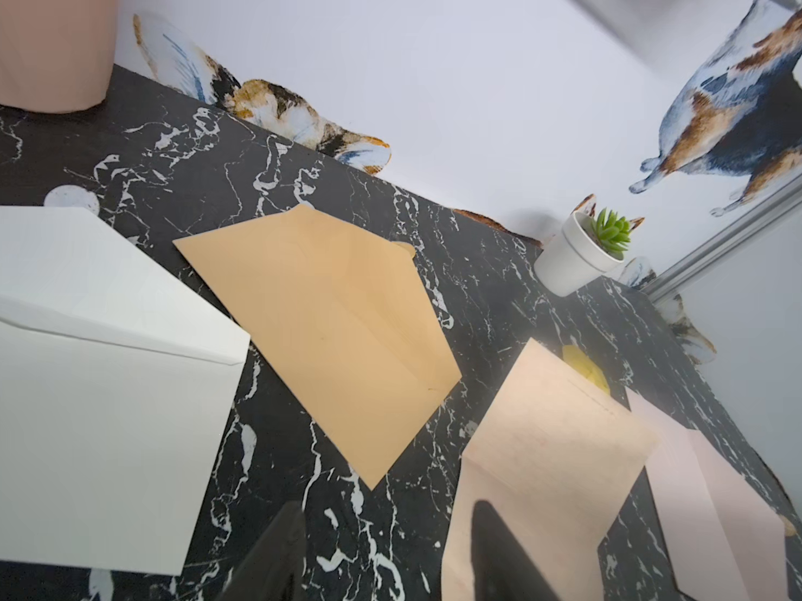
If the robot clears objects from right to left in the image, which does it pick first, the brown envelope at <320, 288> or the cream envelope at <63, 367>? the brown envelope
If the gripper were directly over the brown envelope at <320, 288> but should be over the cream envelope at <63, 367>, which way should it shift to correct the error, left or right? left
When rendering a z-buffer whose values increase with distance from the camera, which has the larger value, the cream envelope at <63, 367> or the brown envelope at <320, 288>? the brown envelope
